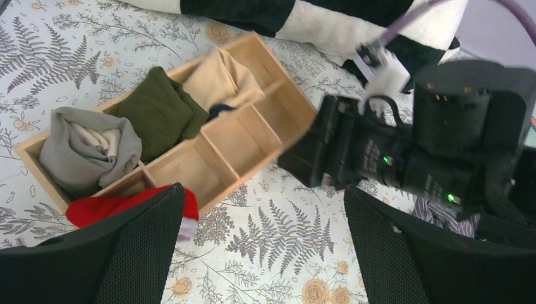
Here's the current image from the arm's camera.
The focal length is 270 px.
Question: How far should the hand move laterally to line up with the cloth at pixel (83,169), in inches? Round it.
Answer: Left: 7 inches

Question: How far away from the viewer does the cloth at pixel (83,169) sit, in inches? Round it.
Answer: 10 inches

